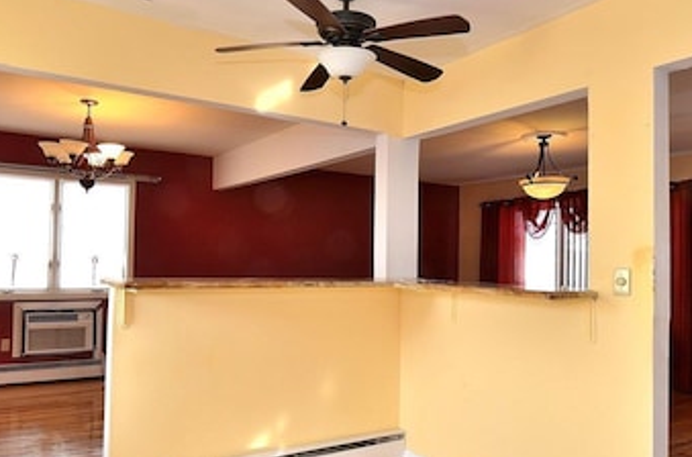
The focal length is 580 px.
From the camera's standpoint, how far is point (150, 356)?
9.53ft

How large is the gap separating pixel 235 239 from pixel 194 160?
1041 mm

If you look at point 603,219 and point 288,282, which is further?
point 288,282

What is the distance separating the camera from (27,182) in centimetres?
572

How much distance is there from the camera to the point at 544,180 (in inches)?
195

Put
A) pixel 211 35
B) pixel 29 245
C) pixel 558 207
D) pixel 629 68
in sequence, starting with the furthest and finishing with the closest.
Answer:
1. pixel 558 207
2. pixel 29 245
3. pixel 211 35
4. pixel 629 68

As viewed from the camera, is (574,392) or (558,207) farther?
(558,207)

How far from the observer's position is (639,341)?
254 cm

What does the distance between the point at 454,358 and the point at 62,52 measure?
8.65 feet

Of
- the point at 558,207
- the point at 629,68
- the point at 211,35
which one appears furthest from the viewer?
the point at 558,207

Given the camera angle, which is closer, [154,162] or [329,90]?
[329,90]

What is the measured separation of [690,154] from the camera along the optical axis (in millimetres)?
6154

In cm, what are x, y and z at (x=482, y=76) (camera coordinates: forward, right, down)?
(337, 77, -86)

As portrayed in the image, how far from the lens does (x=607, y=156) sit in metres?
2.70

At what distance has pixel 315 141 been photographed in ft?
15.7

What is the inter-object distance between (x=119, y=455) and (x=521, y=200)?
589 cm

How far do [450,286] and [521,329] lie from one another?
48 cm

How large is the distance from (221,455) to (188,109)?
8.53 ft

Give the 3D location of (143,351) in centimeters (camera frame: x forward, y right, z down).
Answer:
(288, -102, 62)

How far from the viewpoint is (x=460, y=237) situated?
8.50 meters

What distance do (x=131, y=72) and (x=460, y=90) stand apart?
73.1 inches

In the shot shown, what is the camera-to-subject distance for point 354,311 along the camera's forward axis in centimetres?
364

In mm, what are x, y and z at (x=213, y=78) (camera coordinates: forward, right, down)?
(3132, -725, -811)
